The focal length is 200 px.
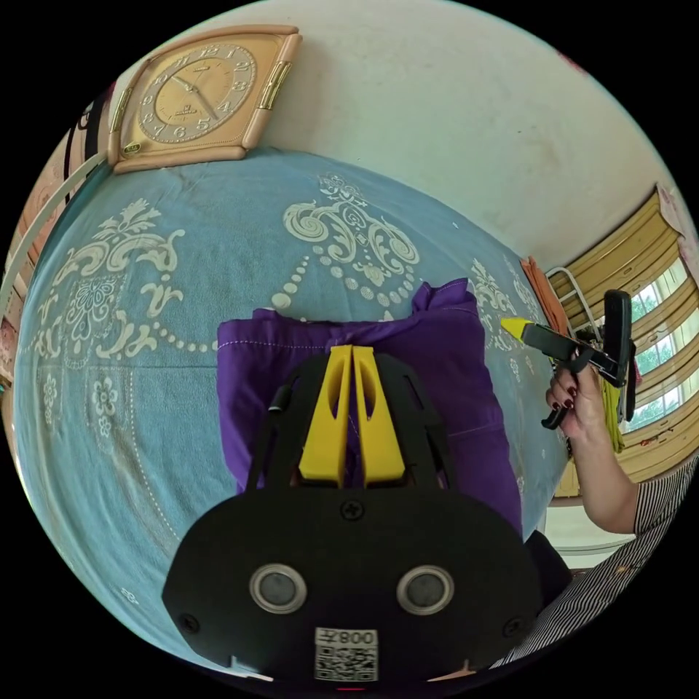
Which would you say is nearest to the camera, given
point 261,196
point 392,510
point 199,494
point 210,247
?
point 392,510

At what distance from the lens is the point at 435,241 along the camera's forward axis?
49.3 cm

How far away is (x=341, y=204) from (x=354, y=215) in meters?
0.04

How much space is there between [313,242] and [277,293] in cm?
13.0

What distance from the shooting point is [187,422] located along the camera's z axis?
16.2cm

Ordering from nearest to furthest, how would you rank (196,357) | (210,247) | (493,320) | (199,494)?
(199,494), (196,357), (210,247), (493,320)

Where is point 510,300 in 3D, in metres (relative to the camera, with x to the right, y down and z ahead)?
(0.587, -0.207, 0.613)

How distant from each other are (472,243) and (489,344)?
0.47m

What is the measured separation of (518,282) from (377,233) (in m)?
0.87

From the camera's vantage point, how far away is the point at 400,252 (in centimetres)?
40.1

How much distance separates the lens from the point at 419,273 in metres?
0.40

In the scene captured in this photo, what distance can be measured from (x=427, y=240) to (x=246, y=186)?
46.0 centimetres

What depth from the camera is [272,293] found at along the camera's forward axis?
25.2 centimetres

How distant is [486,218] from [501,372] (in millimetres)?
891

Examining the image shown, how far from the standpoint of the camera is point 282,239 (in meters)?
0.29

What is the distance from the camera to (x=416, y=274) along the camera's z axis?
1.304 feet

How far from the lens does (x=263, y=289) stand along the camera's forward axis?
0.815 ft

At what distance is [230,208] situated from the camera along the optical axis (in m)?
0.27

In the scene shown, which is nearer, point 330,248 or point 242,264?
point 242,264

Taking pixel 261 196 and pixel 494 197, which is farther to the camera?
pixel 494 197

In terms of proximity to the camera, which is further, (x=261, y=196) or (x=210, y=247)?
(x=261, y=196)

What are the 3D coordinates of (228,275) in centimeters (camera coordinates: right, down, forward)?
(-16.9, -10.9, 23.4)

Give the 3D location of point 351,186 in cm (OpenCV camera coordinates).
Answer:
(-0.4, -45.6, 43.7)
